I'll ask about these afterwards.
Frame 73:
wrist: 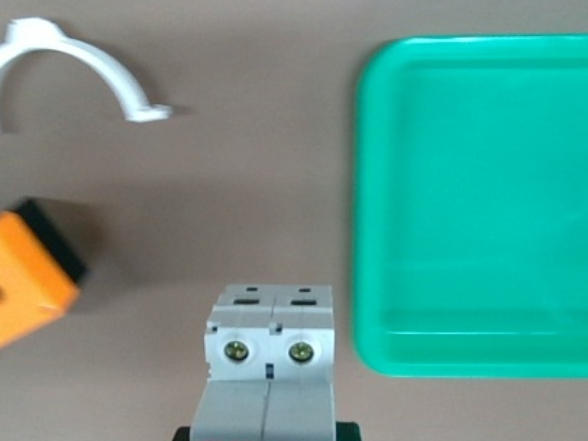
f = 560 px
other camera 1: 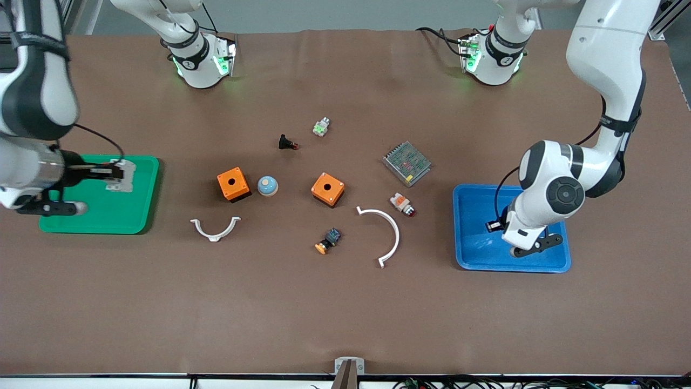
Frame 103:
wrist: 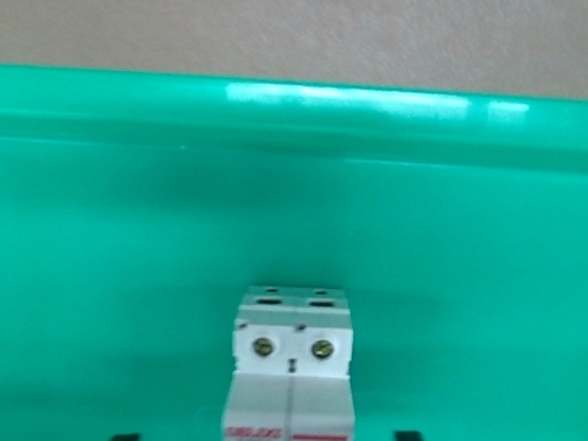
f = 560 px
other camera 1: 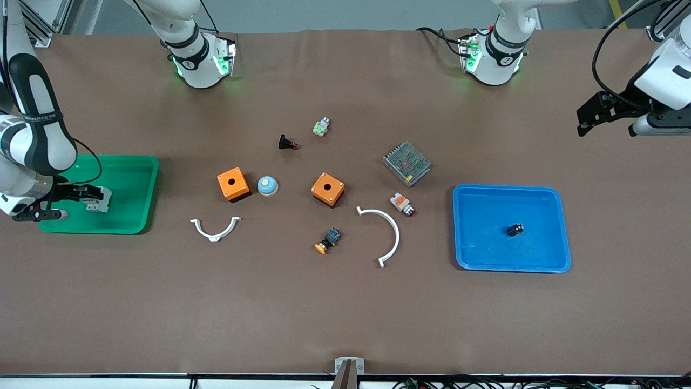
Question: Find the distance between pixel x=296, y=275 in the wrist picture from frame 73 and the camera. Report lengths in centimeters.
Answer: 45 centimetres.

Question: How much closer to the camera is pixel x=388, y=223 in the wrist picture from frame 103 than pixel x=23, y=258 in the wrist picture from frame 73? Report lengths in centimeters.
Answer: 19 centimetres.

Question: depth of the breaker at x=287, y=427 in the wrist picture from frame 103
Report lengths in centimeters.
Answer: 15 centimetres.

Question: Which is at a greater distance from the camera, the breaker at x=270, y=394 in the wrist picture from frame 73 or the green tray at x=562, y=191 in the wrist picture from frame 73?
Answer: The green tray.

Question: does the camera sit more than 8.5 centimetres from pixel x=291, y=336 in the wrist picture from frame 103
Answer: Yes.

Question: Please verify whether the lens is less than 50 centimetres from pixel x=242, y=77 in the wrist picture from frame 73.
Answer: Yes.

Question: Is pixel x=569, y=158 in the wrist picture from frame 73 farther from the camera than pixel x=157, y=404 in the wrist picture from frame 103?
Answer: Yes.

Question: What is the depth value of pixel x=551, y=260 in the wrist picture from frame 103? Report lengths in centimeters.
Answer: 20 centimetres.

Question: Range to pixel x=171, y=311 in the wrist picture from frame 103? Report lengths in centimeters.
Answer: 21 centimetres.

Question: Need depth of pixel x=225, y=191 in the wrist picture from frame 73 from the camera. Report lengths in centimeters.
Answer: 43 centimetres.

